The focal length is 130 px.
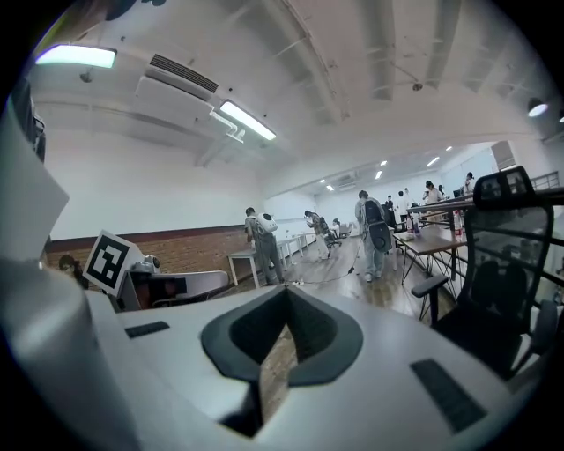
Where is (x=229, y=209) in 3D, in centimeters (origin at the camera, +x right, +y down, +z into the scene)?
(-136.5, -29.4, 301.7)

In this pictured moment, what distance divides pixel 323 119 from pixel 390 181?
3895 mm

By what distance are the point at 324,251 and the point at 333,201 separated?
3.01 metres

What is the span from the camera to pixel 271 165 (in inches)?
148.26

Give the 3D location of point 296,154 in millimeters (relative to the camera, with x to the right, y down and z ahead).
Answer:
(265, -1812, 3365)

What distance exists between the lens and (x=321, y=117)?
8.516ft

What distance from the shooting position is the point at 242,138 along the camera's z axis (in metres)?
2.64

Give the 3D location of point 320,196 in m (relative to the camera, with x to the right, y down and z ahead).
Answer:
(1.611, -1.183, 6.203)

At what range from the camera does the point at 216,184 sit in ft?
9.17

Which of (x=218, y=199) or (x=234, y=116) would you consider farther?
(x=218, y=199)

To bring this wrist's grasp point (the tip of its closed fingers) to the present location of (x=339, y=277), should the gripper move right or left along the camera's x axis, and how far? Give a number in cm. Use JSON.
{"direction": "right", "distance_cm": 103.6}

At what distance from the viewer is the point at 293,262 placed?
4.11 m

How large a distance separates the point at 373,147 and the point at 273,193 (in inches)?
110.19

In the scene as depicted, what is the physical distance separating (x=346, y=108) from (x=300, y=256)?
180.91 inches

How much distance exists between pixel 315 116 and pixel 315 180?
4.963ft

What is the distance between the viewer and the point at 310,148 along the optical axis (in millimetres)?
3157

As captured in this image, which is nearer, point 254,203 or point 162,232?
point 162,232

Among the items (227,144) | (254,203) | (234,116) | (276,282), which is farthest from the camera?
(254,203)

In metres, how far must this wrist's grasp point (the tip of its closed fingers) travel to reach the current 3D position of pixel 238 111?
2.26

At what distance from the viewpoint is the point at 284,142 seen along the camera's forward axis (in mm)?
3137

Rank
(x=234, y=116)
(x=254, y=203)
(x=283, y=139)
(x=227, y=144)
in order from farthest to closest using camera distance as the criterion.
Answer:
1. (x=254, y=203)
2. (x=283, y=139)
3. (x=227, y=144)
4. (x=234, y=116)

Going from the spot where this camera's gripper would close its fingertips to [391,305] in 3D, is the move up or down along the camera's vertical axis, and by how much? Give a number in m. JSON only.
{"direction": "down", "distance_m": 0.914}

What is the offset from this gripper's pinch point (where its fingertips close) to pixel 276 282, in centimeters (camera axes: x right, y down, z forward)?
(-21.1, 121.6, 251.0)

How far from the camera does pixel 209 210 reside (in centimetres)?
256.3

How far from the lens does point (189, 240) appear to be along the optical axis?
2.16 metres

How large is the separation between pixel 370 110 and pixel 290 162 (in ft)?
8.08
